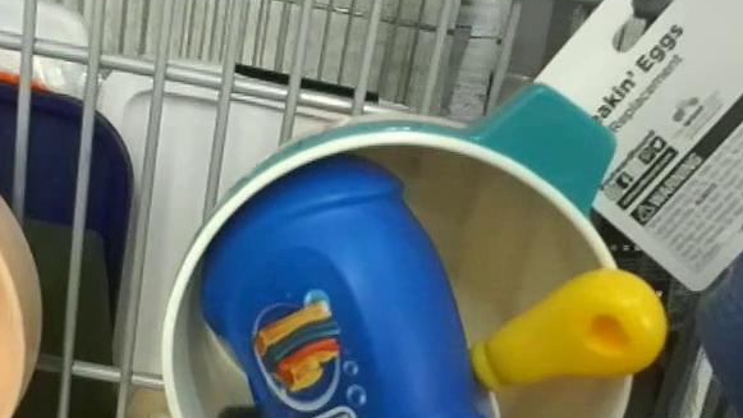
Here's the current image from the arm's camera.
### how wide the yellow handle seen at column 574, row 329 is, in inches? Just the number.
1.0

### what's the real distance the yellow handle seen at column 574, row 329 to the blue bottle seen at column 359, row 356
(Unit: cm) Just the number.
5.4

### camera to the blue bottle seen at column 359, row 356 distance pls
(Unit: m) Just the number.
0.239

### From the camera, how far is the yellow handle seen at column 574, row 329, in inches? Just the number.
9.2

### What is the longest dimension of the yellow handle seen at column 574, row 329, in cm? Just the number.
4.7

